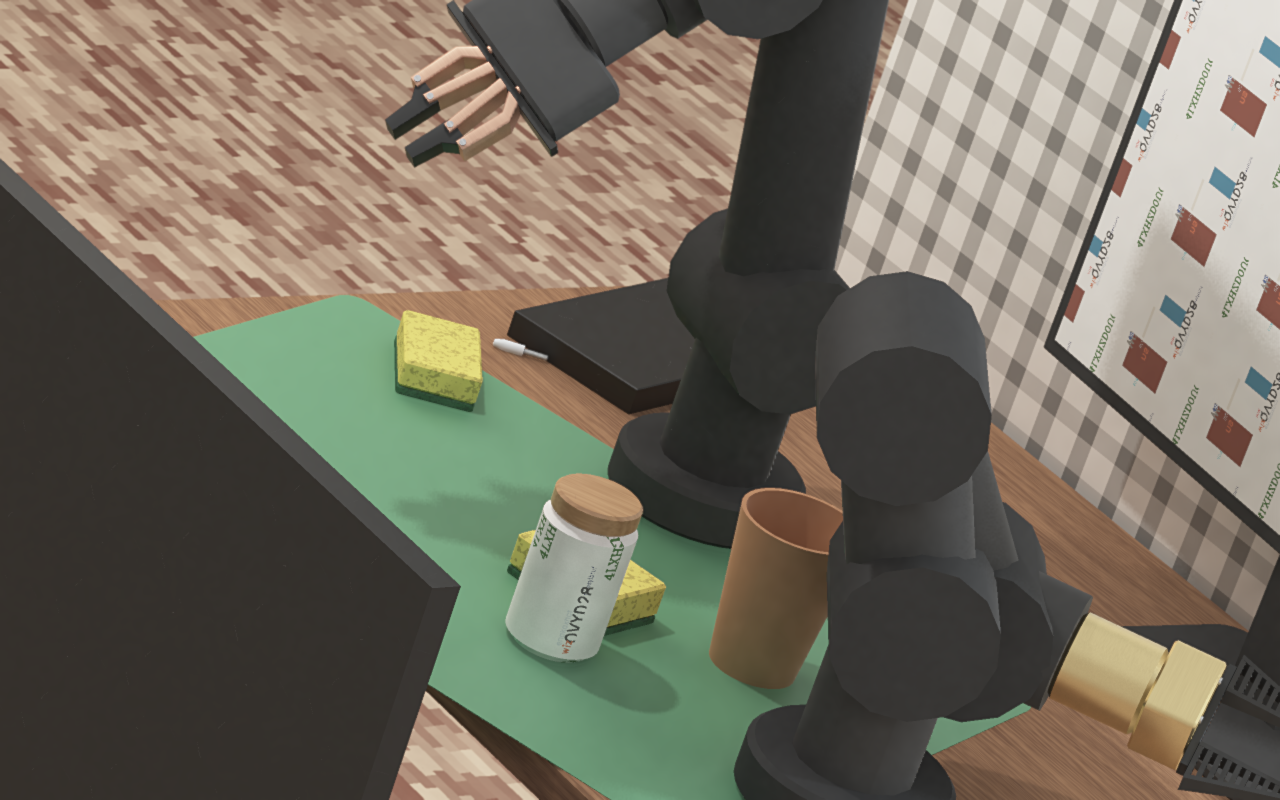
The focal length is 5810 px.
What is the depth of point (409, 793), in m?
5.33
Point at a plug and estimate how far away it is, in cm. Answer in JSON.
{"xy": [517, 349], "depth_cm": 413.8}
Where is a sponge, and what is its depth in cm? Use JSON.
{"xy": [438, 361], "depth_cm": 402.5}
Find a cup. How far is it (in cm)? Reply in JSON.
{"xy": [774, 587], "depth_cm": 375.0}
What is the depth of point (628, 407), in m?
4.11
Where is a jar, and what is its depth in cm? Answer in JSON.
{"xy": [574, 568], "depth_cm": 369.7}
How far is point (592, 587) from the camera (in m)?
3.71
